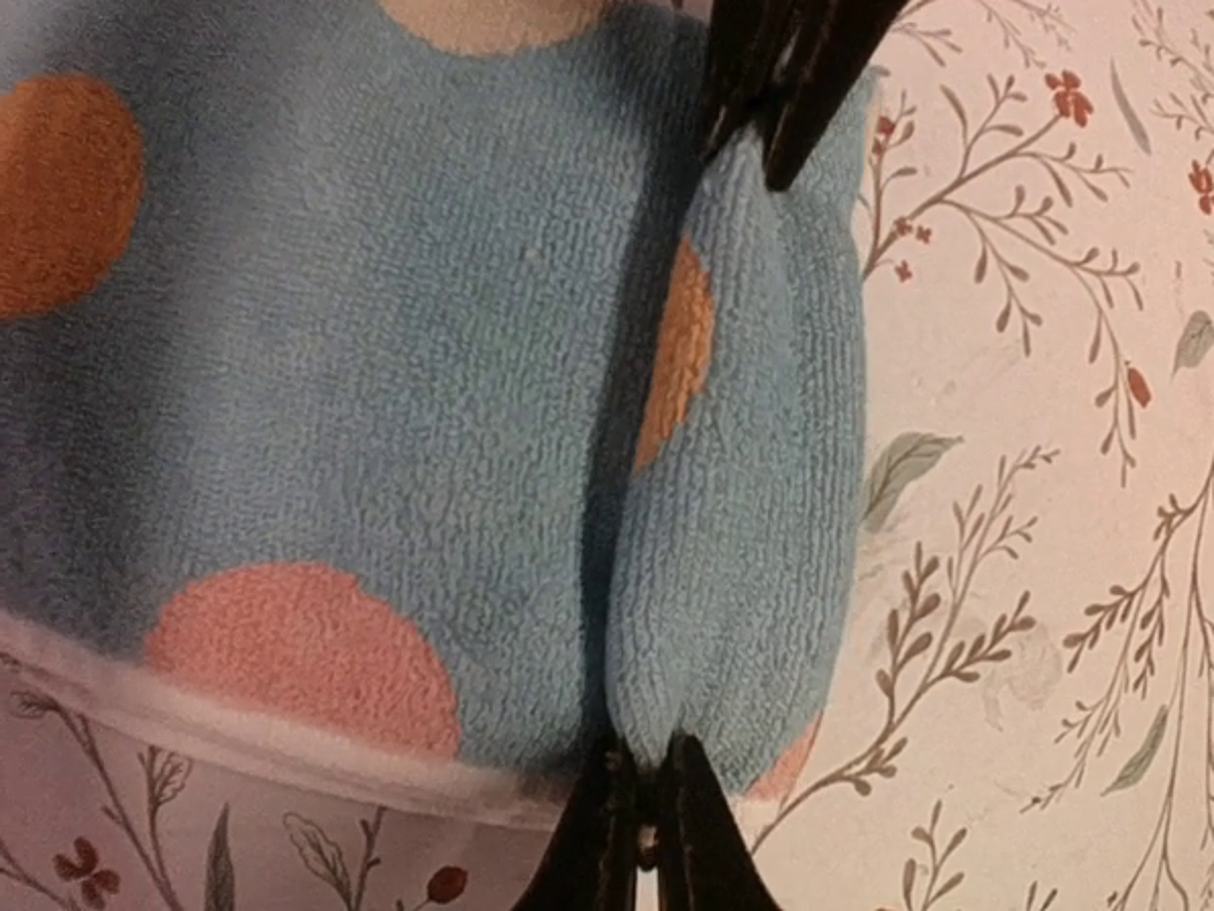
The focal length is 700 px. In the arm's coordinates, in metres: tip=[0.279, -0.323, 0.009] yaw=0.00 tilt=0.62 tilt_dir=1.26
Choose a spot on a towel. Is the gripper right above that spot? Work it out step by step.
Towel: at (432, 406)
Where the gripper would land: (648, 763)
Offset right in the image ~ -0.030 m
Offset up in the image ~ 0.052 m
Image right, in the arm's axes = (cos(yaw), sin(yaw)) = (cos(0.00), sin(0.00)) = (1.000, 0.000)
Image up, in the arm's axes = (-sin(yaw), cos(yaw)) = (0.000, 1.000)
Move = offset right * image right + offset up * image up = -0.030 * (1.000, 0.000) + 0.052 * (0.000, 1.000) = (-0.030, 0.052) m
Target = tip + move = (0.279, -0.323) + (-0.030, 0.052) = (0.249, -0.271) m
Distance to move = sqrt((-0.030)**2 + 0.052**2) = 0.060 m
Lined up (within 0.02 m)? 0.060 >= 0.02, so no
